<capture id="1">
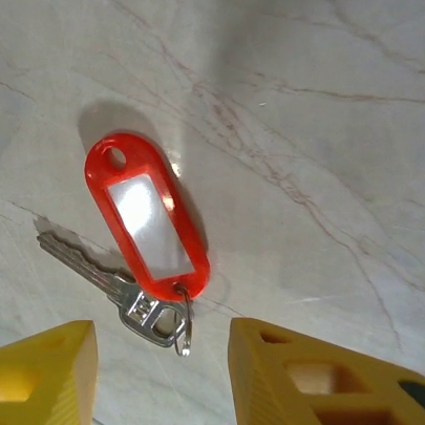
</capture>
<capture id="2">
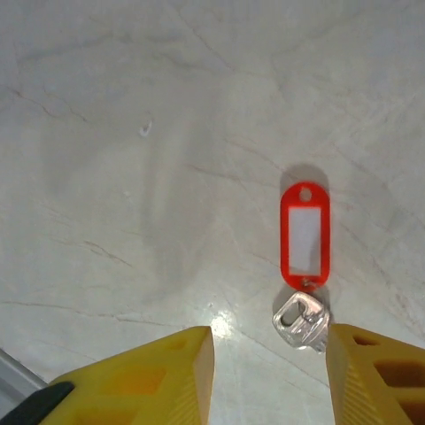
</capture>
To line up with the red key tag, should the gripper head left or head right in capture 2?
right
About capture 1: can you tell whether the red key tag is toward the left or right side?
left
